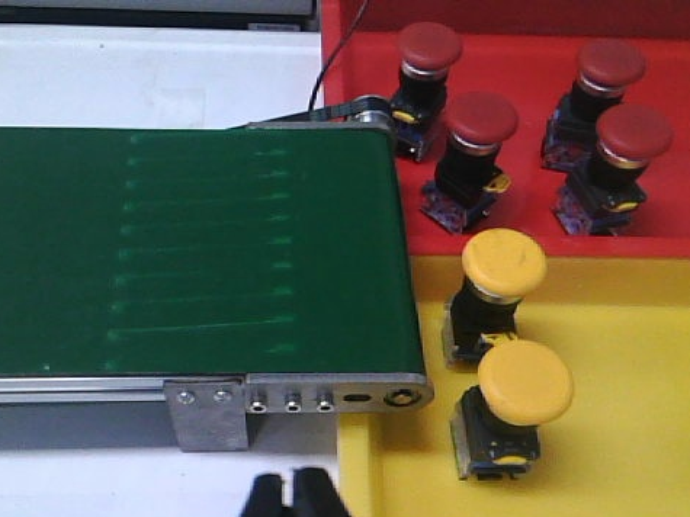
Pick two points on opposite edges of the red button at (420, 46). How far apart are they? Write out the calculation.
True span ≈ 3.5 cm
Opposite edges: (398, 46), (461, 46)
Span in the image = 461 - 398 = 63 px
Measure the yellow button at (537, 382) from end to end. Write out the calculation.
True span ≈ 3.7 cm
Opposite edges: (480, 382), (573, 382)
Span in the image = 573 - 480 = 93 px
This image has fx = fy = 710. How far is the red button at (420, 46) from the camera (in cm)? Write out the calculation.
Depth = focal length × true span / span in the image = 710 × 3.5 / 63 = 39.4 cm
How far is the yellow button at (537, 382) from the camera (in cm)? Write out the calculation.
Depth = focal length × true span / span in the image = 710 × 3.7 / 93 = 28.2 cm
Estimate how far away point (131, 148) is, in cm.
36.5
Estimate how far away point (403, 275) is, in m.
0.329
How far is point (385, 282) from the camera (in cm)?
32.4
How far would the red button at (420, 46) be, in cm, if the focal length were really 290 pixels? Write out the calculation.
Depth = focal length × true span / span in the image = 290 × 3.5 / 63 = 16.1 cm
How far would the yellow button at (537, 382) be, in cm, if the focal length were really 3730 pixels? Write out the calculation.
Depth = focal length × true span / span in the image = 3730 × 3.7 / 93 = 148.4 cm
